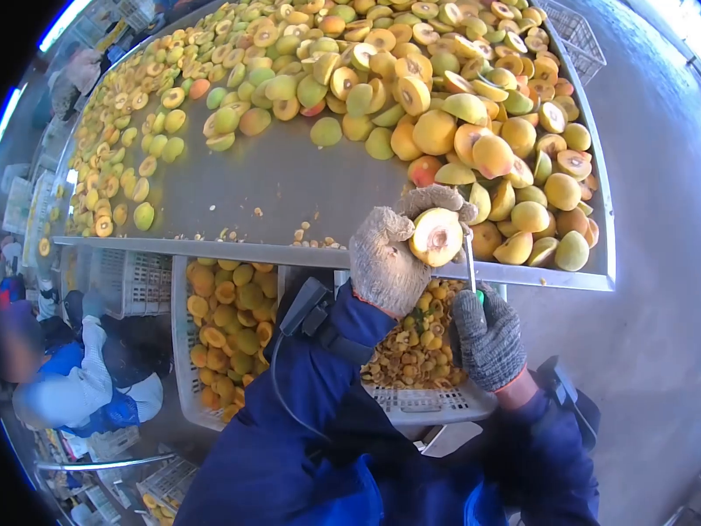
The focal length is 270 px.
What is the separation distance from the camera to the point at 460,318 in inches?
9.47

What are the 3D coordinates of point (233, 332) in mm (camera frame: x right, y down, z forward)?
(-308, 176, 638)

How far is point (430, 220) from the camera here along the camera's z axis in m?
0.255

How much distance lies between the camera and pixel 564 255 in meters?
0.300

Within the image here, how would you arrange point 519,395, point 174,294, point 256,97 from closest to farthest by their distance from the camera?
point 519,395
point 256,97
point 174,294

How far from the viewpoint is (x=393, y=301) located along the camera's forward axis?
26.7 cm

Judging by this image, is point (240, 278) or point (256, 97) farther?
point (240, 278)

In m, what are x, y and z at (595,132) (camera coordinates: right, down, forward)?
(0.470, -0.273, 0.317)

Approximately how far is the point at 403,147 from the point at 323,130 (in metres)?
0.147

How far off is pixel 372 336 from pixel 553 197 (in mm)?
349

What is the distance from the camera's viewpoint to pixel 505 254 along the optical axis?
0.339m

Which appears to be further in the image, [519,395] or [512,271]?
[512,271]

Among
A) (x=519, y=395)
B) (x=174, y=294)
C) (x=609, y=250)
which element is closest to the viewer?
(x=519, y=395)

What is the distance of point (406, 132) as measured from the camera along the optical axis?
1.238 ft

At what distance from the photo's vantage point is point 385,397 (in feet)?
2.058

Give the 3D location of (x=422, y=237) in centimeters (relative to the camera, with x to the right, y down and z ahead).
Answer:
(7.0, -2.5, 25.9)

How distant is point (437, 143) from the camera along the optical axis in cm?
34.2

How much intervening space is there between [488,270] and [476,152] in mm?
164

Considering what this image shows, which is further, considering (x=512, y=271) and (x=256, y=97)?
(x=256, y=97)

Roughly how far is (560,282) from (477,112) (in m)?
0.278

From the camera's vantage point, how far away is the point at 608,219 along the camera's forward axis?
11.94 inches

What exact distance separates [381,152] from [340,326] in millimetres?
292

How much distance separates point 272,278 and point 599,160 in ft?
2.490
